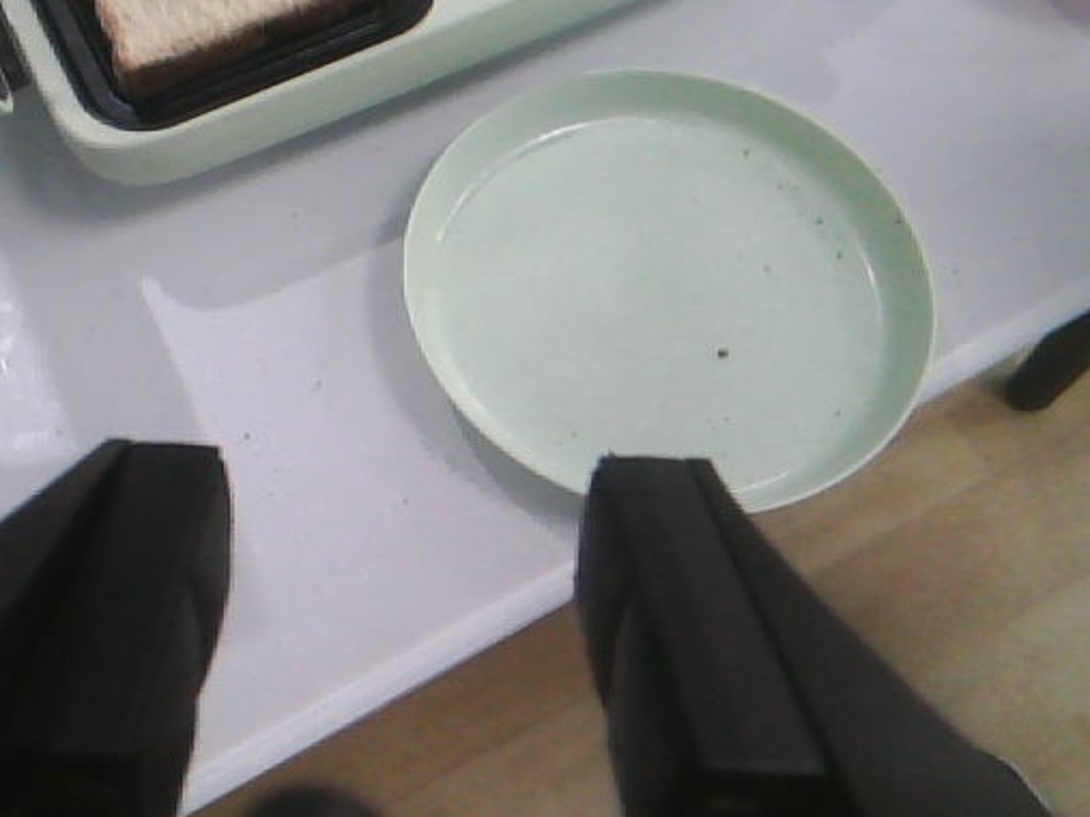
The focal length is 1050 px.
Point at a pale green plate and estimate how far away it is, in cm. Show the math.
Pixel: (656, 267)
Edge pixels: (404, 260), (932, 313)
Apparent span = √((932 − 404)² + (313 − 260)²) = 531 px
Real span ≈ 18.3 cm
Depth = focal length × real span ÷ apparent span = 1050 × 18.3 ÷ 531 = 36.2 cm
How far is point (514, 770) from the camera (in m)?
1.00
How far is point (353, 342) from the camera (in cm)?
38.1
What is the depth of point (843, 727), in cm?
7.3
